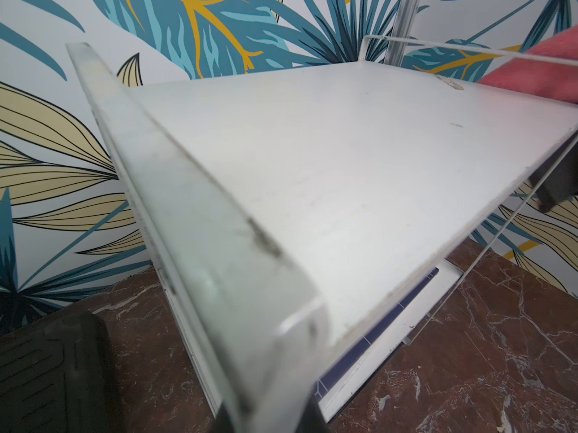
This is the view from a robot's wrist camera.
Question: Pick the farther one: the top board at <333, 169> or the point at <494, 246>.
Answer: The point at <494, 246>

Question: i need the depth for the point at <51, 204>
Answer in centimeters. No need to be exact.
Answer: 32 centimeters

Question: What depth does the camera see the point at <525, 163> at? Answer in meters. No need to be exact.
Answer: 0.11 meters

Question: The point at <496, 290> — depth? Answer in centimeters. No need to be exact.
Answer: 53 centimeters

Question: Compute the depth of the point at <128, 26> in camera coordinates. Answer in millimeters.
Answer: 295 millimeters

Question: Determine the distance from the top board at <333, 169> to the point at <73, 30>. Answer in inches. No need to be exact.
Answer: 15 inches

